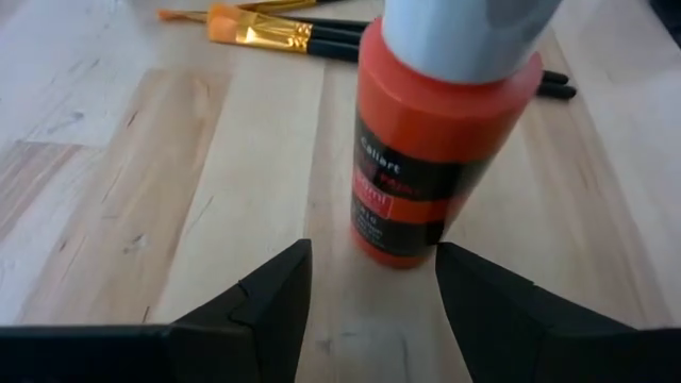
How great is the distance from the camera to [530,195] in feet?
0.44

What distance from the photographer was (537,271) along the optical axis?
0.12m

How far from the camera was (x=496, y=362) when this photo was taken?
7.3 centimetres

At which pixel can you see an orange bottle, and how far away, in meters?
(427, 138), 0.062 meters

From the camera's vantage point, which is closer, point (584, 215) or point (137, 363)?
point (137, 363)

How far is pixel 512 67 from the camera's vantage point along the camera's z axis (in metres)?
0.06

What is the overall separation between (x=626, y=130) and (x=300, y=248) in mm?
156

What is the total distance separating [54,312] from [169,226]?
42 millimetres

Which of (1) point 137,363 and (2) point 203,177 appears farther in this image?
(2) point 203,177

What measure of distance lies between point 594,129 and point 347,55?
4.67 inches

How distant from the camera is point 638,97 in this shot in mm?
165

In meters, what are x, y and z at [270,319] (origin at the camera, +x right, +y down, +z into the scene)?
(-0.014, 0.024, 0.067)

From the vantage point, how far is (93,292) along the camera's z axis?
112mm

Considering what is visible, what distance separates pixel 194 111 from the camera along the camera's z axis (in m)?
0.15

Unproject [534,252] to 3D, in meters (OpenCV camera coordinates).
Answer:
(0.069, 0.021, 0.123)

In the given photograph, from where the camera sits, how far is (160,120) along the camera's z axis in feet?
0.49

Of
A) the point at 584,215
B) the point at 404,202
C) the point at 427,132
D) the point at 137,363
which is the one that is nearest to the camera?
the point at 137,363

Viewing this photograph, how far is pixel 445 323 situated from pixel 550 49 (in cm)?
15.9
